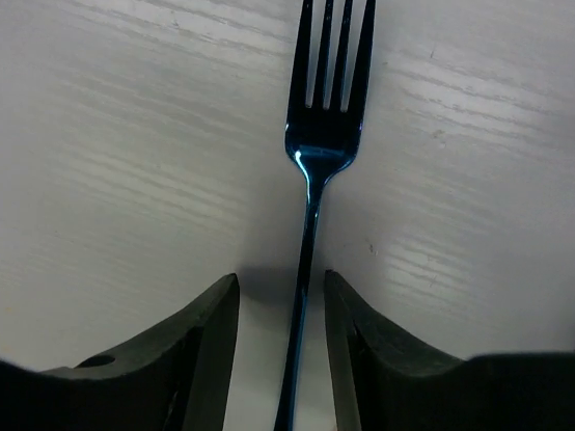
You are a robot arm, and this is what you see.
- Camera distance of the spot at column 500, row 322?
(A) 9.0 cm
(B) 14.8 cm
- B
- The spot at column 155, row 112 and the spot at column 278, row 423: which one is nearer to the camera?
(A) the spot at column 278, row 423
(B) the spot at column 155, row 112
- B
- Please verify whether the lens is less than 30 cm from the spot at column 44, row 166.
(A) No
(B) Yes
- B
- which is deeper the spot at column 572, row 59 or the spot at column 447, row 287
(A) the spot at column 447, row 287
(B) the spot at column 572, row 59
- A
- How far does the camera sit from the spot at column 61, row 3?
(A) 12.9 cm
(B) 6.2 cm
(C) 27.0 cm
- A
